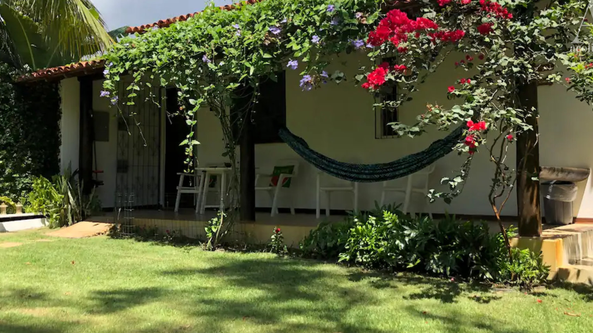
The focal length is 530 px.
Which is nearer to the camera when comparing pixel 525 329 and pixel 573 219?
pixel 525 329

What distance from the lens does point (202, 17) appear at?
5932 mm

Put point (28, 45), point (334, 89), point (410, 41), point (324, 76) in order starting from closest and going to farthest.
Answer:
1. point (410, 41)
2. point (324, 76)
3. point (334, 89)
4. point (28, 45)

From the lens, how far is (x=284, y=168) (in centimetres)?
808

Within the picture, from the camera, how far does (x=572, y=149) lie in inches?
245

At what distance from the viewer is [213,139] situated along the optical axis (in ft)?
30.4

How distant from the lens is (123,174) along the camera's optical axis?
9815mm

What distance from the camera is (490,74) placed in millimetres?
4026

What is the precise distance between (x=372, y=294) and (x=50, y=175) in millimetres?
6936

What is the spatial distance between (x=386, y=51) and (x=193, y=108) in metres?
2.38

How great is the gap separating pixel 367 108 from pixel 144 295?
15.3 ft

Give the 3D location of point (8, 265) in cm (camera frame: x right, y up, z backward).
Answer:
(-290, -100, -524)

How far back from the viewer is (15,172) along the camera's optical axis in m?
8.66

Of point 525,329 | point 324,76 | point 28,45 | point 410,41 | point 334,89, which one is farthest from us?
point 28,45

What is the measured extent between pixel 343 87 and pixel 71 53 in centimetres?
550

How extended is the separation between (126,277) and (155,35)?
286 cm

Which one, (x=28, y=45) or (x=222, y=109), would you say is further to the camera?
(x=28, y=45)

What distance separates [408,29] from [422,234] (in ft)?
6.00

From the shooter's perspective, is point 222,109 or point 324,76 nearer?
point 324,76

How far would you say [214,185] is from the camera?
29.2 feet

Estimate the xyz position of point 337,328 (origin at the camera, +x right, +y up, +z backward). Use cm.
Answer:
(26, -103, -338)

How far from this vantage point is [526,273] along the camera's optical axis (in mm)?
4453

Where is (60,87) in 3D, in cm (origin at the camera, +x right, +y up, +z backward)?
(-416, 139, -930)
